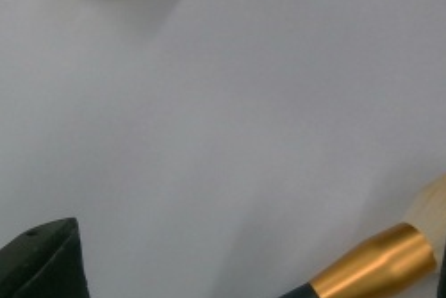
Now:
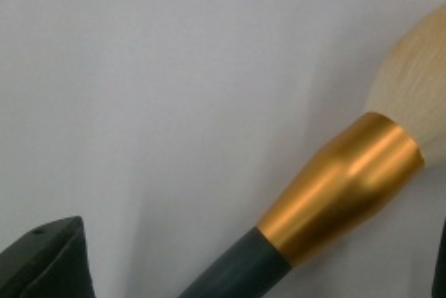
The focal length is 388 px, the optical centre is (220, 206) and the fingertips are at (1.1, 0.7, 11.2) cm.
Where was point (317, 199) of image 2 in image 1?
[356, 270]
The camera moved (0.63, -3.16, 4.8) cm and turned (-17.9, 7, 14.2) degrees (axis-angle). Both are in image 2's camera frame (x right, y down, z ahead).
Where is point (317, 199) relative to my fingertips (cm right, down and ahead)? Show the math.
Same point in image 1: (356, 270)
Lens distortion: small
Corrected for the turn = (356, 270) rotated by (17.9, -7, -14.2) degrees = (302, 120)
Parallax in y = 120 - 199 = -79 px
Pixels from centre = 120 - 206 = -86 px
Depth = (focal length * move down - pixels from centre * move ahead) / parallax = (388 * (-3.16) - (-86) * 4.8) / (-79) = (-1226.08 - (-412.8)) / (-79) = -813.28 / (-79) = 10.3 cm
Right of the camera = (x - centre x) * depth / focal length = (317 - 220) * 10.3 / 388 = 2.6 cm
Down from the camera = (y - centre y) * depth / focal length = (199 - 206) * 10.3 / 388 = -0.2 cm
From the fingertips = (right, down, depth) - fingertips = (2.6, -0.2, 10.3) - (1.1, 0.7, 11.2) = (1.5, -0.9, -0.9) cm
Would the fingertips close on that exact spot? maybe
